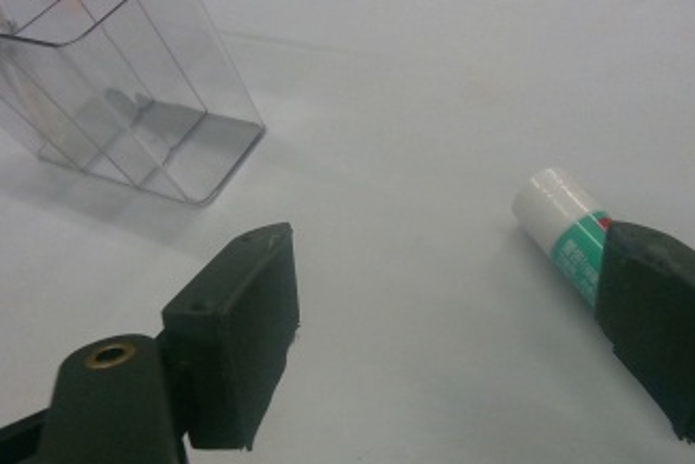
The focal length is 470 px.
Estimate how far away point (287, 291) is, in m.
0.096
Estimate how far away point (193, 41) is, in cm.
18.9
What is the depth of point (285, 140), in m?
0.240
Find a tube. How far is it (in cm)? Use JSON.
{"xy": [567, 229], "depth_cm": 16.0}
